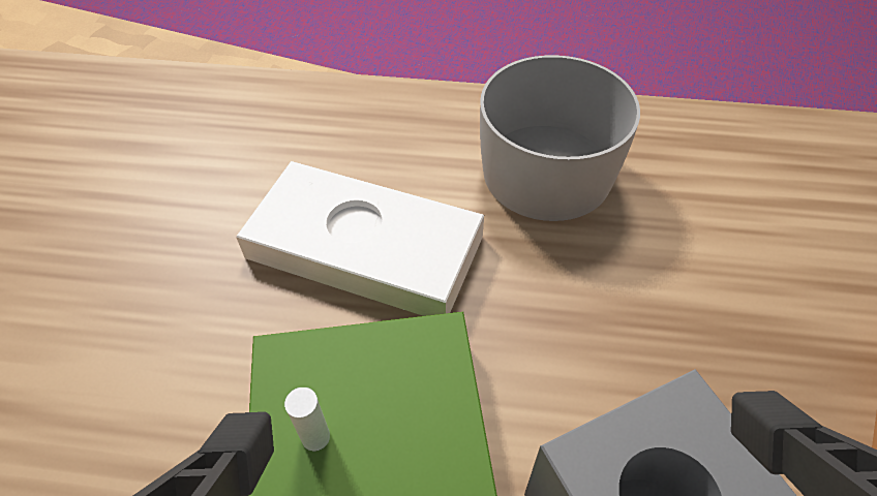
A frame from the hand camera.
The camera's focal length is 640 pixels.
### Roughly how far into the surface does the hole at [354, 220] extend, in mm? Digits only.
3

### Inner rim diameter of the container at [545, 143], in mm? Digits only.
52

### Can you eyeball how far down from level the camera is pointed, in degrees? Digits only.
52

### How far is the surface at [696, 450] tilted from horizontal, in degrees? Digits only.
0

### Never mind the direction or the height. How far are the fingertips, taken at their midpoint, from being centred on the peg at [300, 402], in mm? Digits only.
46

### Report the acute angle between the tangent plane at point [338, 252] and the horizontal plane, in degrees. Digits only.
0

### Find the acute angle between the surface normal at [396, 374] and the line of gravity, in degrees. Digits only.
0

